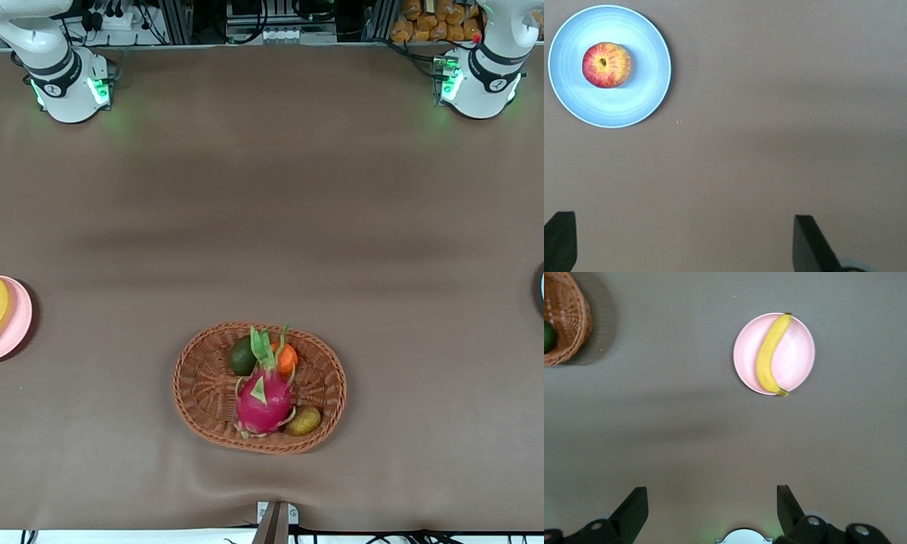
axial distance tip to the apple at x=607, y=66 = 15.7 inches.
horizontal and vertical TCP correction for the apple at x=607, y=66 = 5.6 inches to the left; 2.9 inches up.
